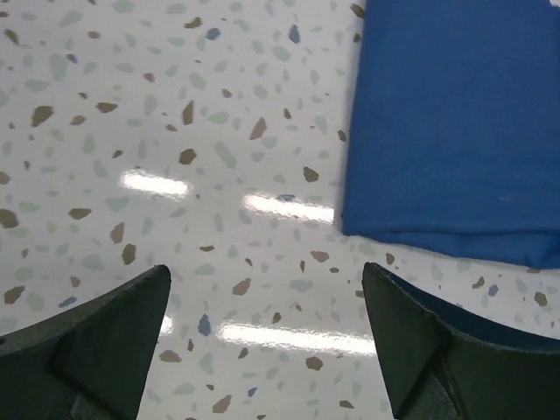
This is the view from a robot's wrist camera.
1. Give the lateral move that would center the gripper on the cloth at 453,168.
right: 186 millimeters
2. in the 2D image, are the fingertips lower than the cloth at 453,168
yes
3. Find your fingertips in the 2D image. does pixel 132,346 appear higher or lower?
lower
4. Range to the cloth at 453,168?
355 millimeters
